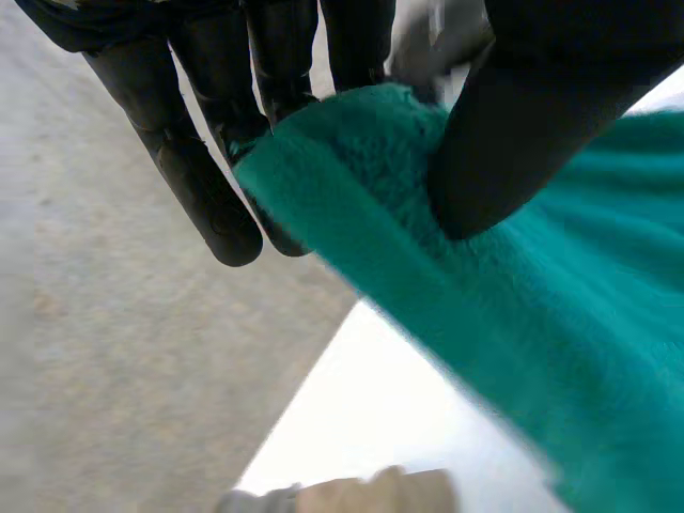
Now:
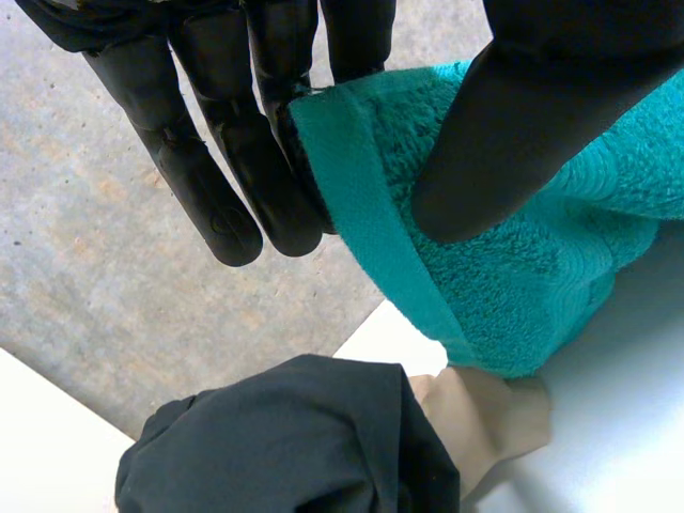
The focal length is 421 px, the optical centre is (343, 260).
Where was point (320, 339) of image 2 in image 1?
[241, 435]
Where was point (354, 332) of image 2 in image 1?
[276, 421]
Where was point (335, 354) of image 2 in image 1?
[259, 447]
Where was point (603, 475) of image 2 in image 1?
out of view
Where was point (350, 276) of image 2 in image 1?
[264, 365]
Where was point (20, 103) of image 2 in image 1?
out of view
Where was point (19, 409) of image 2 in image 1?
out of view
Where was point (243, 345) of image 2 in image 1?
[158, 460]
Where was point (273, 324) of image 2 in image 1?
[189, 431]
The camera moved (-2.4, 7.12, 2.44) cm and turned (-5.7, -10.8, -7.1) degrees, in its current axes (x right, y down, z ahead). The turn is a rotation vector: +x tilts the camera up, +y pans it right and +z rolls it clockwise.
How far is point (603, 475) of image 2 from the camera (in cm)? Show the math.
Match in image 1: out of view, so can't triangulate
Depth by eye ≈ 28.3 cm
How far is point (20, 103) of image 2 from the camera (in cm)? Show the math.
Match in image 1: out of view, so can't triangulate
Depth by eye ≈ 52.9 cm
